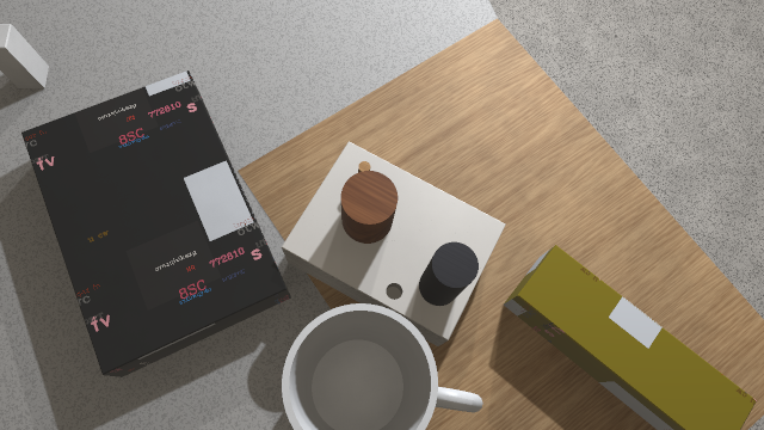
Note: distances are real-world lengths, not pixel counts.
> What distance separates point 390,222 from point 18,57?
About 297 mm
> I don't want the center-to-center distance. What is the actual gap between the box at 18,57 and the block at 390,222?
About 238 mm
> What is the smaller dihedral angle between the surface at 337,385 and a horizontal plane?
About 0°
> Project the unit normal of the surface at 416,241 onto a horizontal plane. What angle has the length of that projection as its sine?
About 0°
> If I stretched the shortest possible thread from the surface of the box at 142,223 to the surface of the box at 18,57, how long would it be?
About 52 mm
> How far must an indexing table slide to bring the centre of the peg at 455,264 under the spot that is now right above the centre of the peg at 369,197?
About 65 mm
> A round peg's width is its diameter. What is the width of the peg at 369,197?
About 34 mm
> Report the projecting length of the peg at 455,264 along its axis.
About 60 mm
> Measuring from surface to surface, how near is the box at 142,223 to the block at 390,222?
About 8 mm
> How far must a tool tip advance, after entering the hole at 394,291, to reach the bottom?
About 12 mm
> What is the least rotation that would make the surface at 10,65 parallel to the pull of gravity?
About 0°
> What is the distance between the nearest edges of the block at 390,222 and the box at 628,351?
About 28 mm
